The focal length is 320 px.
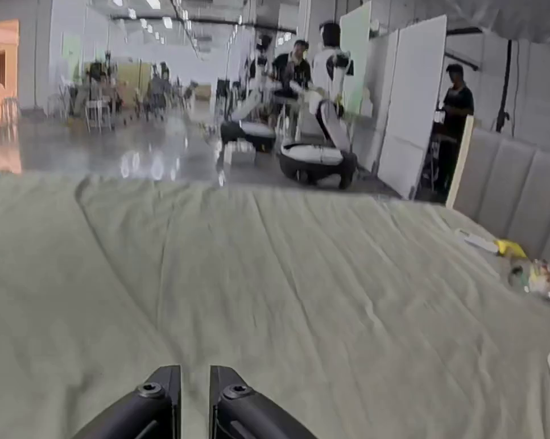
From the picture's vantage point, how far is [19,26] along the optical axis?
4392 mm

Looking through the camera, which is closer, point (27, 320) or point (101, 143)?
point (27, 320)

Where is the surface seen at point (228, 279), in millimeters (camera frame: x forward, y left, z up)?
(517, 74, -97)

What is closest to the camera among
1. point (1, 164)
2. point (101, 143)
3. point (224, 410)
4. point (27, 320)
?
point (224, 410)

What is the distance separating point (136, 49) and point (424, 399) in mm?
7553

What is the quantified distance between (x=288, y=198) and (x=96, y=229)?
564mm

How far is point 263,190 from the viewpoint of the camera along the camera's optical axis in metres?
1.008

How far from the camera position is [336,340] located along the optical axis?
43.1cm

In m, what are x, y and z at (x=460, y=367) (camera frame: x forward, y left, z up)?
(0.415, -0.292, -0.213)

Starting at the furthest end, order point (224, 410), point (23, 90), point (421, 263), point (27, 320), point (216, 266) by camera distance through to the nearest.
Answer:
1. point (23, 90)
2. point (421, 263)
3. point (216, 266)
4. point (27, 320)
5. point (224, 410)

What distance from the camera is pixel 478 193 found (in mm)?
1104

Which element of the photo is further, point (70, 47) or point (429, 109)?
point (70, 47)

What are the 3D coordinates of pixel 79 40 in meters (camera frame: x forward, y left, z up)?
(5.475, 4.015, 4.049)

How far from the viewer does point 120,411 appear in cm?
6.7

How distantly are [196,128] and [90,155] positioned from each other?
244.4 cm

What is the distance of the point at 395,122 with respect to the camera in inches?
129.29

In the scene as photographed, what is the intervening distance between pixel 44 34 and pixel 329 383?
735.4 cm

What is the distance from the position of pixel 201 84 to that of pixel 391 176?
15.777 feet

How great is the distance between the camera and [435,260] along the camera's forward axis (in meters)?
0.746

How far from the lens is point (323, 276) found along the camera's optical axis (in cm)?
58.6

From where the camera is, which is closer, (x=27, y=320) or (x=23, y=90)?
(x=27, y=320)

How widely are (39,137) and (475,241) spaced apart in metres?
5.039

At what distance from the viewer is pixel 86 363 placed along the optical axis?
28.7 cm
